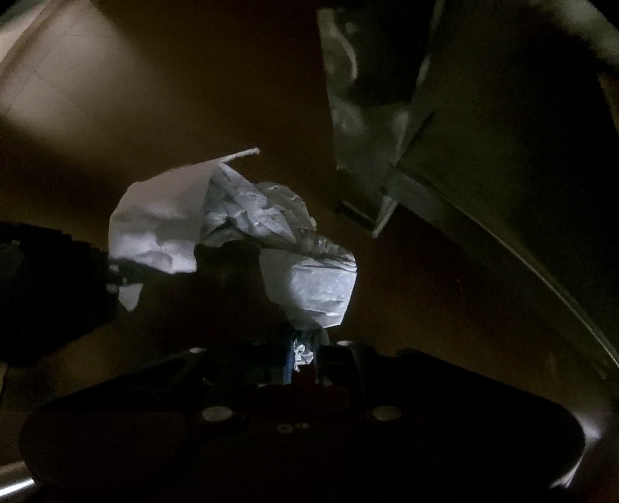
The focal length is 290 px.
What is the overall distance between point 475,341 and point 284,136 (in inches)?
8.65

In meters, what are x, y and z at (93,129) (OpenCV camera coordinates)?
(-0.275, -0.174, 0.268)

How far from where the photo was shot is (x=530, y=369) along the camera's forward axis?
0.564ft

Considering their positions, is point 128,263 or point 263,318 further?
point 263,318

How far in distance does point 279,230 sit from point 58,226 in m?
0.309

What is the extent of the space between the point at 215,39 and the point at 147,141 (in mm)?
158

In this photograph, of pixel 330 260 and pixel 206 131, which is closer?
pixel 330 260

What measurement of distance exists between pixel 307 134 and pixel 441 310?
0.169 metres

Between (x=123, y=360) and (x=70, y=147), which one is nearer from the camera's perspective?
(x=123, y=360)

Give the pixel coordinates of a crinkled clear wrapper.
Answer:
(305, 286)

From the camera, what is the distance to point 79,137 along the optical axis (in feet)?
0.894

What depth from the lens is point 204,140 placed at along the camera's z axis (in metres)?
0.231

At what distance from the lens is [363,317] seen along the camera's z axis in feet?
0.653

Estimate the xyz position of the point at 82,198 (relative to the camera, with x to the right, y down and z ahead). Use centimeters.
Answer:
(-25.3, -7.5, 24.8)

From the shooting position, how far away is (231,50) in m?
0.250

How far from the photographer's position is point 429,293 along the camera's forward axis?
0.193 meters

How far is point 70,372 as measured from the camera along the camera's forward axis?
0.229 meters

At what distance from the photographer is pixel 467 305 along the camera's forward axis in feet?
0.612
